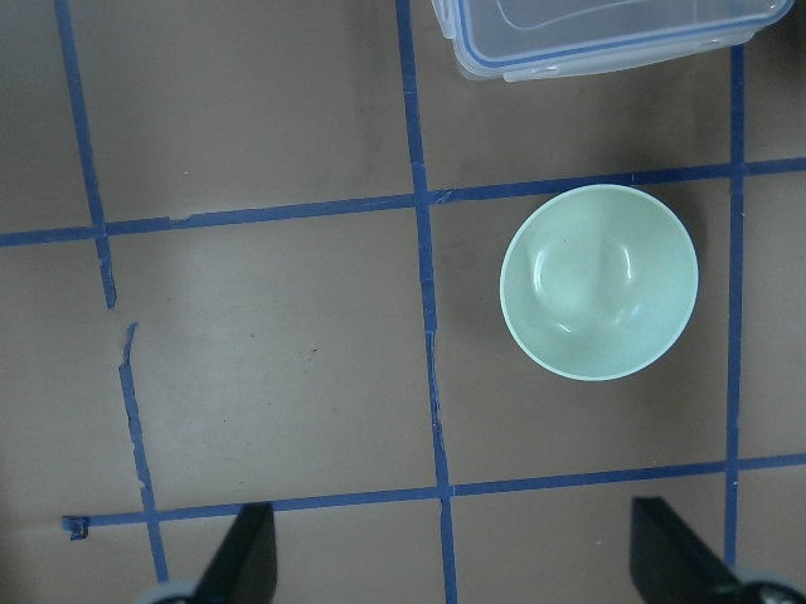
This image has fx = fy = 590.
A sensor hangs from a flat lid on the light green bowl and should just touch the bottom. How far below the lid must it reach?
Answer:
about 0.051 meters
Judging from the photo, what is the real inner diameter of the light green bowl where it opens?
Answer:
about 0.128 meters
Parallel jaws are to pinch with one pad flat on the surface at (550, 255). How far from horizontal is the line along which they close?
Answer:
about 86°
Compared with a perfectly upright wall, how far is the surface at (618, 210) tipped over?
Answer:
about 27°
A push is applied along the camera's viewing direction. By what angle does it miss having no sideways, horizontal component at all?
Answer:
about 11°
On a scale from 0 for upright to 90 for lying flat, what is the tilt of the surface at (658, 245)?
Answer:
about 26°
